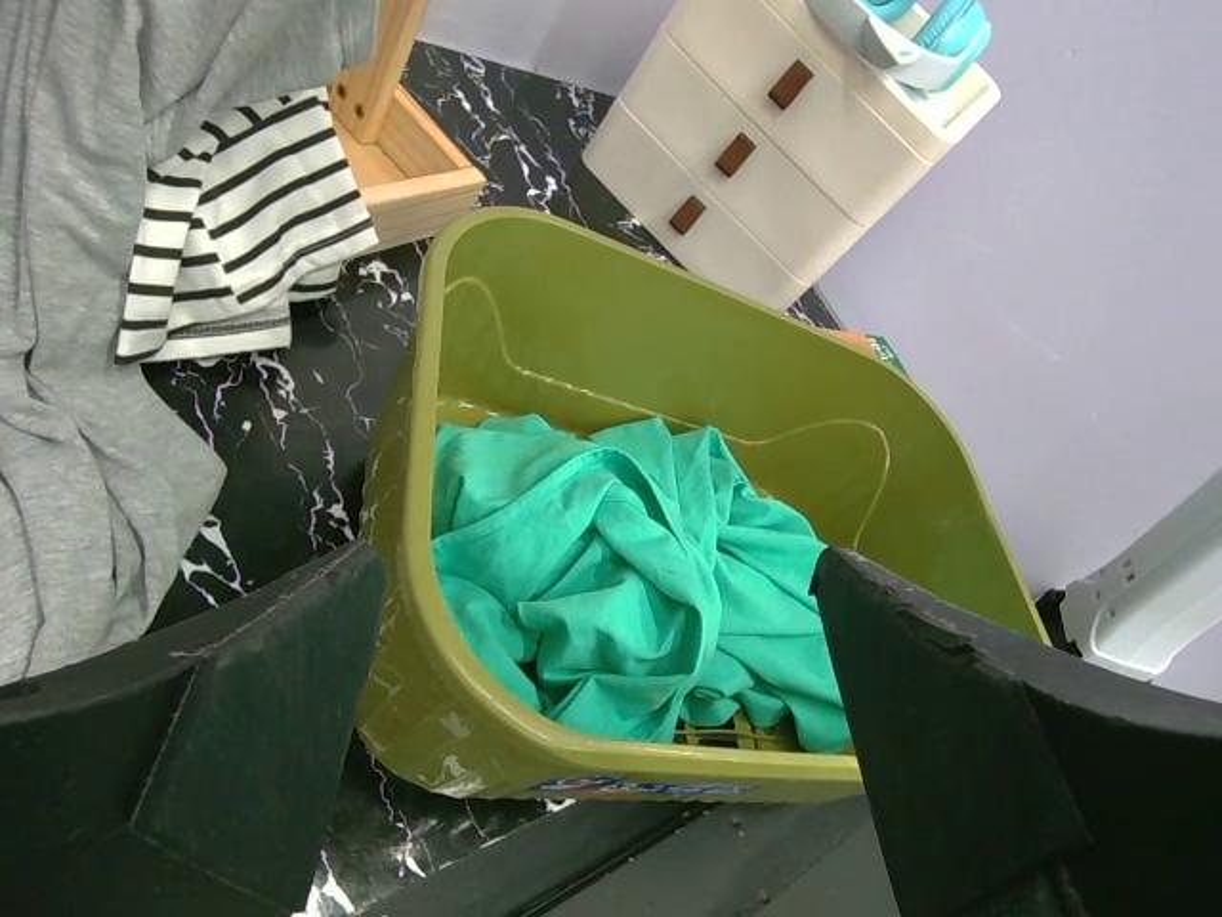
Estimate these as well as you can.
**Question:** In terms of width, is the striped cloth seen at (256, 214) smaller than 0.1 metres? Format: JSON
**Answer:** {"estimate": false}

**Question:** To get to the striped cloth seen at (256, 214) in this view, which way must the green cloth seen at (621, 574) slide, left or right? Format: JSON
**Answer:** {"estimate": "left"}

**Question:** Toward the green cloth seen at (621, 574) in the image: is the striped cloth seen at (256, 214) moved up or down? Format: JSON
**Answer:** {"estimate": "down"}

